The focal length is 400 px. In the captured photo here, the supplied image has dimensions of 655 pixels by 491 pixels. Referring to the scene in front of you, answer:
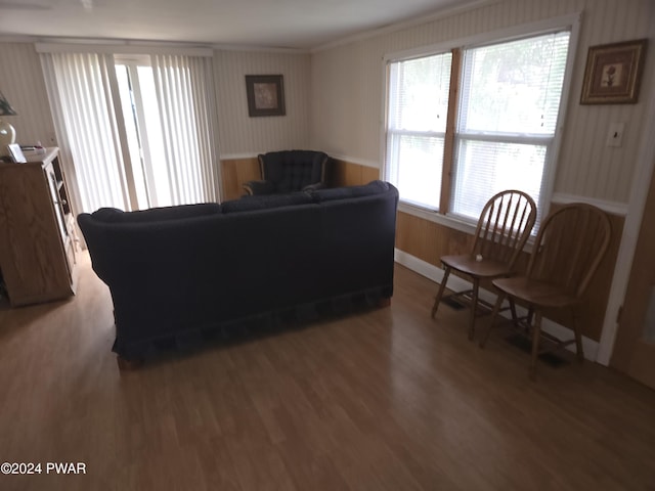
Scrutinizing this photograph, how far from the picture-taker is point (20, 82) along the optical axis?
4.20 m

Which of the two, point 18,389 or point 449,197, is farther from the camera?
point 449,197

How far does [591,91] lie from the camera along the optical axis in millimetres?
2264

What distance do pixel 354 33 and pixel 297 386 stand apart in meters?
3.66

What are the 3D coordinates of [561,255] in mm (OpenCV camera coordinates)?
(1527, 64, 2580)

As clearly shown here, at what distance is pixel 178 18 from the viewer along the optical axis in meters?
3.35

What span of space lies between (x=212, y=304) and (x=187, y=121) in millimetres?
3304

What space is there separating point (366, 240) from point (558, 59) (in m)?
1.68

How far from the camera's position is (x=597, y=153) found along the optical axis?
2305 mm

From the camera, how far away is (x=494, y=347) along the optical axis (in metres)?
2.69

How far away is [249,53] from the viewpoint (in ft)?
16.8

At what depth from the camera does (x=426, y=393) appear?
7.46ft

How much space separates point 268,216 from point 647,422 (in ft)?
7.79

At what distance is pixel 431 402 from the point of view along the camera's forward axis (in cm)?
220

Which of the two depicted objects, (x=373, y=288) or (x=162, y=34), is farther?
(x=162, y=34)

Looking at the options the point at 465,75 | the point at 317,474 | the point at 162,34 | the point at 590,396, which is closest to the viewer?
the point at 317,474

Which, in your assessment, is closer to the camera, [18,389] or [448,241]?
[18,389]

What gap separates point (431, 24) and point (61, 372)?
12.5 ft

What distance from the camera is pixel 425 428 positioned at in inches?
79.5

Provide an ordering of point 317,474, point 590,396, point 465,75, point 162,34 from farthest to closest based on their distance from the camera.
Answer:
point 162,34, point 465,75, point 590,396, point 317,474

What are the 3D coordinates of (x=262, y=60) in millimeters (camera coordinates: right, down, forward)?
(-861, -2448, 5234)

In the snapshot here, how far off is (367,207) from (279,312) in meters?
1.01

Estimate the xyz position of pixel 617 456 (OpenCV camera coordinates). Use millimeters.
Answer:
(1340, 976, 1824)
